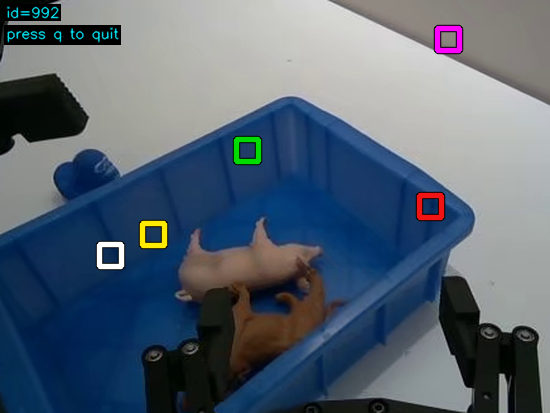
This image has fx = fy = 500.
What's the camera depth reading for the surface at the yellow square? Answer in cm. 36.4
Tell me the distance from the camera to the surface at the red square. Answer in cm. 30.1
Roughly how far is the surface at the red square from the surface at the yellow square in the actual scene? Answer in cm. 19.3
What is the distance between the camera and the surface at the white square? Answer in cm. 35.1
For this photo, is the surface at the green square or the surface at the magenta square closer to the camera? surface at the green square
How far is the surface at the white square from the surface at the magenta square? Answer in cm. 42.1
